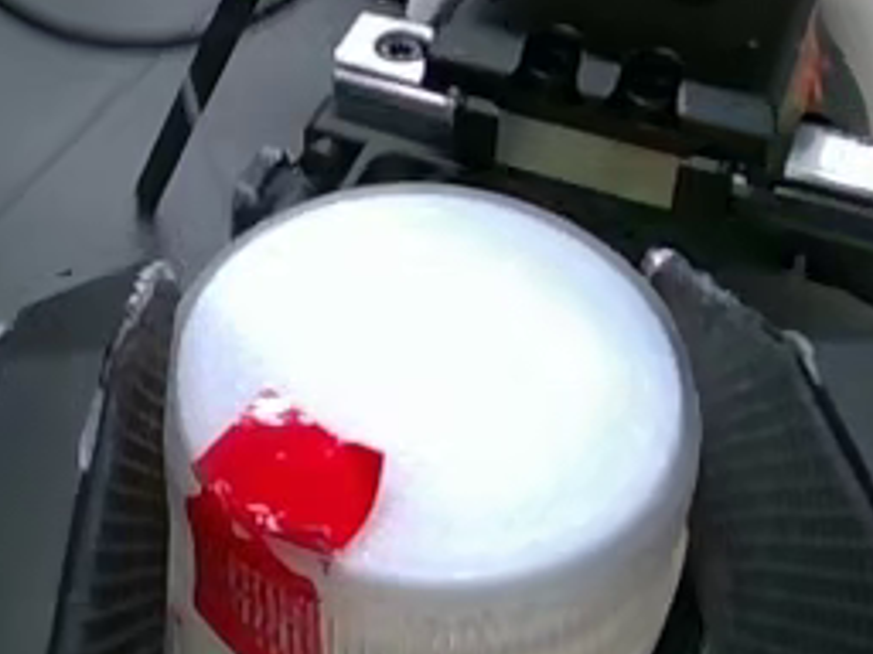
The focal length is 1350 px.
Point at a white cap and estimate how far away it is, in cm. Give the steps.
Pixel: (451, 332)
Edges: (172, 480), (690, 480)
Span in pixels = 690 - 172 = 518 px
Physical span ≈ 3.2 cm
Depth = focal length * physical span / span in pixels = 1350 * 3.2 / 518 = 8.3 cm
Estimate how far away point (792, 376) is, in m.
0.076
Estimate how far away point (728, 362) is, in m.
0.086
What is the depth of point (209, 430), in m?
0.085
